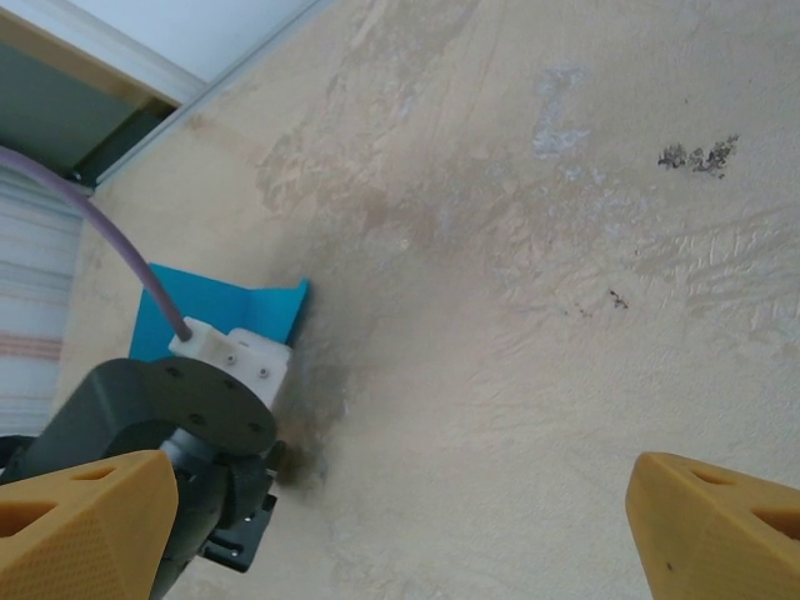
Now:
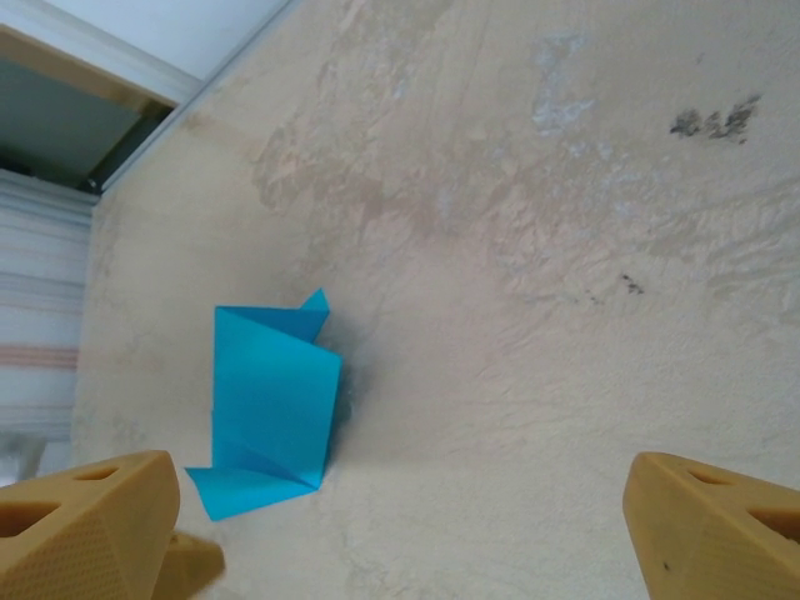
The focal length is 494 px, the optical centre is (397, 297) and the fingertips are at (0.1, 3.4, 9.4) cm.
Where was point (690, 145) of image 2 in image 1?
[675, 176]
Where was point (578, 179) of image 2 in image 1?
[572, 200]
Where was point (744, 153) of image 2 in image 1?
[722, 186]
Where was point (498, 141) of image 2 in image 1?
[499, 161]
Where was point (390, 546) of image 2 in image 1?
[377, 540]
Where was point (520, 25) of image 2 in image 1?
[525, 56]
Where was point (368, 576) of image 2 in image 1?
[353, 569]
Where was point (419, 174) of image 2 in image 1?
[422, 187]
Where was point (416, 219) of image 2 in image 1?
[418, 229]
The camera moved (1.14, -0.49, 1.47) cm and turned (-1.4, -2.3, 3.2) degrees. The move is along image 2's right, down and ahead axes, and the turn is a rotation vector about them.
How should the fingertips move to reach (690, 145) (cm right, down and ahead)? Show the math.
In image 1: (675, 176)
Lens distortion: small
With the camera's turn undone = (675, 176) rotated by (1.4, 2.3, -3.2) degrees = (696, 144)
Shift in x = 696 - 690 = 6 px, too small to triangulate
Depth ≈ 20.7 cm
Right of the camera = (x - centre x) × depth / focal length = (690 - 397) × 20.7 / 494 = 12.3 cm
Down from the camera = (y - centre y) × depth / focal length = (145 - 297) × 20.7 / 494 = -6.4 cm
Offset = (right, down, depth) - fingertips = (12.3, -6.4, 20.7) - (0.1, 3.4, 9.4) = (12.2, -9.8, 11.3) cm
Is that point where the fingertips would close? no
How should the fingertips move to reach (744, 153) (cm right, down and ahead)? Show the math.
In image 1: (722, 186)
Lens distortion: small
With the camera's turn undone = (722, 186) rotated by (1.4, 2.3, -3.2) degrees = (746, 151)
Shift in x = 746 - 744 = 2 px, too small to triangulate
Depth ≈ 19.4 cm
Right of the camera ≈ 13.8 cm
Down from the camera ≈ -5.7 cm
Offset = (right, down, depth) - fingertips = (13.8, -5.7, 19.4) - (0.1, 3.4, 9.4) = (13.7, -9.1, 10.0) cm
Is that point where the fingertips would close? no
